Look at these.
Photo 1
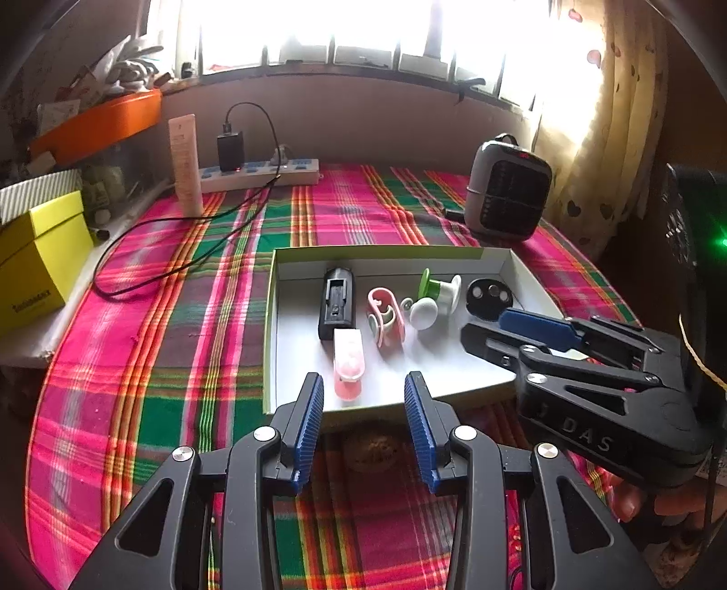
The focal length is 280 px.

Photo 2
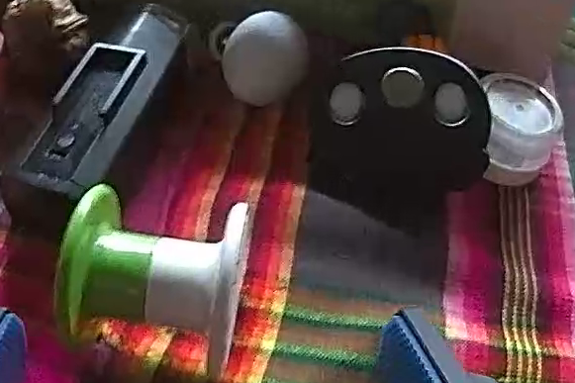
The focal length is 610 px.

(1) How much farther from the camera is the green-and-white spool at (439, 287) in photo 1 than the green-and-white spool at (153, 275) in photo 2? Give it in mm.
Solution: 119 mm.
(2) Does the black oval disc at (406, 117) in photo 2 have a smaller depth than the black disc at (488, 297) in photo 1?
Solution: Yes.
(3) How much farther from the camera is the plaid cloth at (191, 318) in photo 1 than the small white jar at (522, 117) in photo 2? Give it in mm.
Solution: 65 mm.
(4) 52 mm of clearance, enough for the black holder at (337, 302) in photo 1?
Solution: Yes.
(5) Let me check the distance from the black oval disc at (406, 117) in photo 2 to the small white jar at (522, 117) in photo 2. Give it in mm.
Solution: Around 33 mm.
